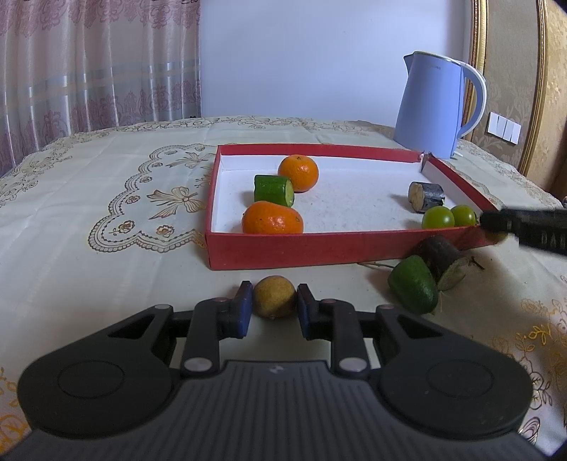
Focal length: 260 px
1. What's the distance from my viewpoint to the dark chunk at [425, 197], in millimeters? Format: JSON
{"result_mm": 256}
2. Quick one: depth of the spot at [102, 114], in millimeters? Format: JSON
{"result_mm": 754}
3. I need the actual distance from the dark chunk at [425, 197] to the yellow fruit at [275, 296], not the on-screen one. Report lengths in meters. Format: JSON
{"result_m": 0.212}
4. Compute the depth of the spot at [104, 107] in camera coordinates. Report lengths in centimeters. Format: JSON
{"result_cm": 74.2}
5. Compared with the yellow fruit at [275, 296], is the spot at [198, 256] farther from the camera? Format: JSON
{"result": true}
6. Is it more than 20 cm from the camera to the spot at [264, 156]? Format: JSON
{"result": true}
